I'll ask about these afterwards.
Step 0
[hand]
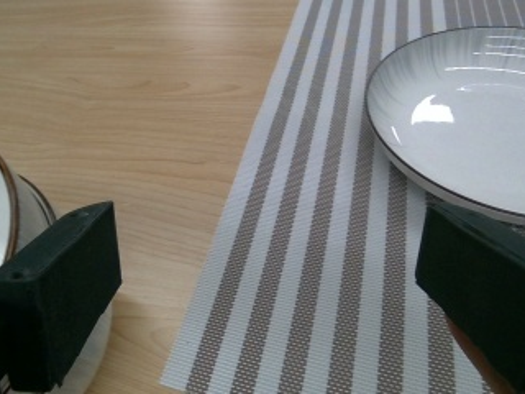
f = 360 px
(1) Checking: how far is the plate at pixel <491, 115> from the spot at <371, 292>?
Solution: Going straight from the plate at pixel <491, 115> to the spot at <371, 292> covers 0.167 m.
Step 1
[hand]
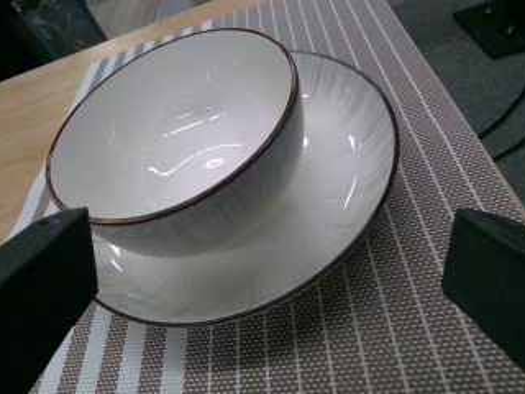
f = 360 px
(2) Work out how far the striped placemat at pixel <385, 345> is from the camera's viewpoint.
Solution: The range from the camera to the striped placemat at pixel <385, 345> is 0.142 m.
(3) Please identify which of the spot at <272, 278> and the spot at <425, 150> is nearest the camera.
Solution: Of the spot at <272, 278> and the spot at <425, 150>, the lower depth value goes to the spot at <272, 278>.
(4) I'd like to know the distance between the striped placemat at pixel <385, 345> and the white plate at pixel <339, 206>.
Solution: The Euclidean distance from the striped placemat at pixel <385, 345> to the white plate at pixel <339, 206> measures 0.064 m.
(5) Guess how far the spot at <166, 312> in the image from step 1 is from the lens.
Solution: Along the camera's viewing axis, the spot at <166, 312> in the image from step 1 is 0.147 m out.
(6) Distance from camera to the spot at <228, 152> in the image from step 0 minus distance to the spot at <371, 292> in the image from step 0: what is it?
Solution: The depth gap between the spot at <371, 292> in the image from step 0 and the farther spot at <228, 152> in the image from step 0 is 0.077 m.
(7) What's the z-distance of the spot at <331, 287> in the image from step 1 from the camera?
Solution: In camera coordinates, the spot at <331, 287> in the image from step 1 has a depth of 0.162 m.
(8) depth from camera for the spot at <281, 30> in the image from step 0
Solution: The estimated depth of the spot at <281, 30> in the image from step 0 from the camera is 0.381 m.
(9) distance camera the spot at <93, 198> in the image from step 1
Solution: The depth of the spot at <93, 198> in the image from step 1 is 0.162 m.
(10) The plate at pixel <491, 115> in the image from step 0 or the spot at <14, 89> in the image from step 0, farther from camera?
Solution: Of the plate at pixel <491, 115> in the image from step 0 and the spot at <14, 89> in the image from step 0, the camera is farther from the spot at <14, 89> in the image from step 0.
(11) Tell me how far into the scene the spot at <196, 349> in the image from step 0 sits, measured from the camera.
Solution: The spot at <196, 349> in the image from step 0 is at a depth of 0.191 m.
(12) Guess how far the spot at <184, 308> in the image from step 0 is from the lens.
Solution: Measured from the camera, the spot at <184, 308> in the image from step 0 is 0.206 m away.
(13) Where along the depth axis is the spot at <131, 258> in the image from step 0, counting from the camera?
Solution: The spot at <131, 258> in the image from step 0 lies at roughly 0.230 m from the camera.
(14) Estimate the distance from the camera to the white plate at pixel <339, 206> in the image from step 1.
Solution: The white plate at pixel <339, 206> in the image from step 1 lies at roughly 0.176 m from the camera.
